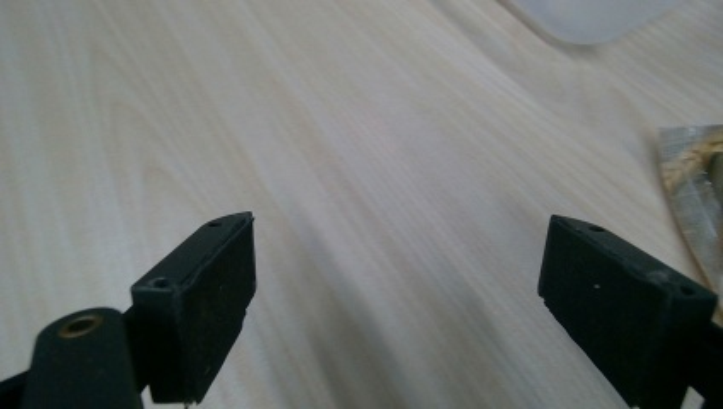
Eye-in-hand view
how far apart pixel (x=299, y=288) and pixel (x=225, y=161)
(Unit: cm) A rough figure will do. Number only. 6
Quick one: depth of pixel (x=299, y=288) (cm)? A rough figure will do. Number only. 13
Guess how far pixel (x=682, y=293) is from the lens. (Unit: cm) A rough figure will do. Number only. 6
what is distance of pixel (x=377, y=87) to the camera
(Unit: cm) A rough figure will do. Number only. 17
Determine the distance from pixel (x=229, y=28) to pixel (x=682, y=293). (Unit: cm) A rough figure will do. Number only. 21
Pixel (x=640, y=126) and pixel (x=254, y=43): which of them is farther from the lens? pixel (x=254, y=43)
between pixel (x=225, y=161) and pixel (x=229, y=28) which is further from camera pixel (x=229, y=28)
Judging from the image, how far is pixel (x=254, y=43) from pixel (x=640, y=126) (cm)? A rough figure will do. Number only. 18
